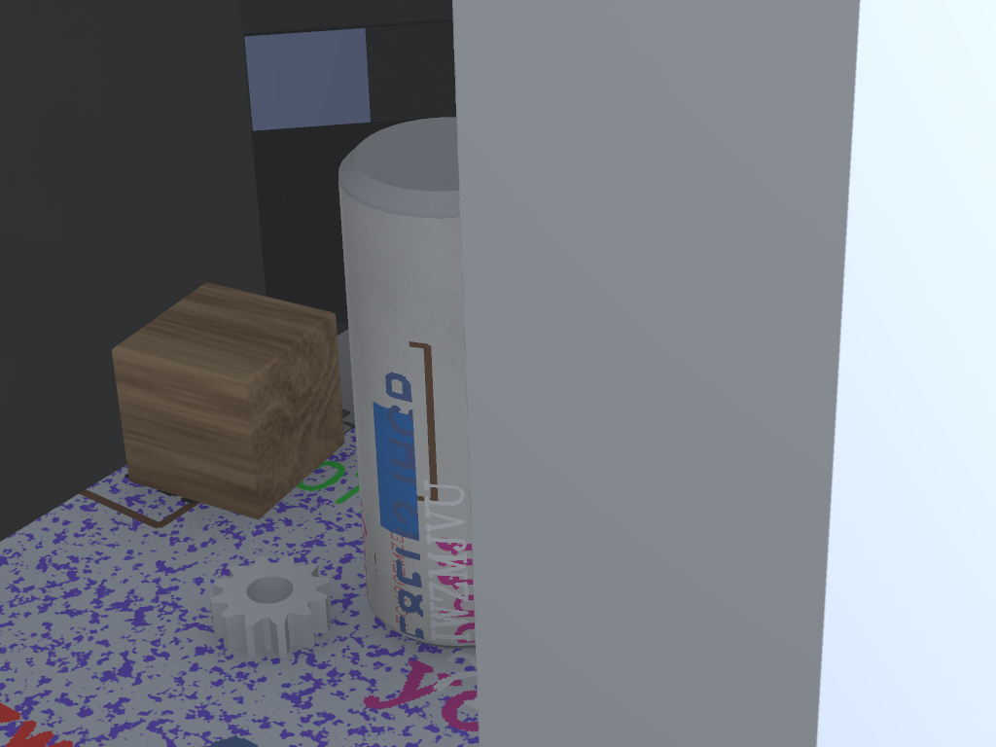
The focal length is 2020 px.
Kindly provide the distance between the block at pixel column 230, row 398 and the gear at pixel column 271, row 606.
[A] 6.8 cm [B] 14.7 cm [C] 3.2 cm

[A]

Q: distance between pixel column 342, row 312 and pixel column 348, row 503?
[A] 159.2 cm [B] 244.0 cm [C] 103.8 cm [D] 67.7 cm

[C]

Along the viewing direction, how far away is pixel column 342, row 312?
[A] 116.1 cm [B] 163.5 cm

[B]

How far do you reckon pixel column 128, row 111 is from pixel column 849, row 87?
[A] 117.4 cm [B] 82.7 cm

[B]

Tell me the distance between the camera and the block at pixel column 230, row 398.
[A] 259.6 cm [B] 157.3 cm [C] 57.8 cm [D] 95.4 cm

[C]

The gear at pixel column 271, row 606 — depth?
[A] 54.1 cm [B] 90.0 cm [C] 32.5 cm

[A]

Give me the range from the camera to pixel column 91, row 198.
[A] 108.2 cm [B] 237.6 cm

[A]

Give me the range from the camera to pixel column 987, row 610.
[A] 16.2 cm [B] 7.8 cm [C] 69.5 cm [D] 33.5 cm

[D]

